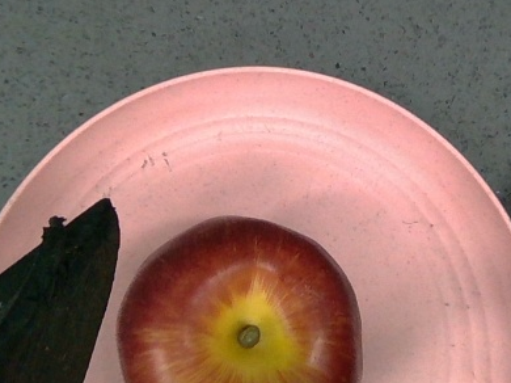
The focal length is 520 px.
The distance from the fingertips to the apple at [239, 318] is 6.5 cm.
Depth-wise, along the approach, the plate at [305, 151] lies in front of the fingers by 12.8 cm.
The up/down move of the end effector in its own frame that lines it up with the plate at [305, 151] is 6.7 cm down.
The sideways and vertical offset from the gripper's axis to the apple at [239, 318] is 2.3 cm left and 5.6 cm down.
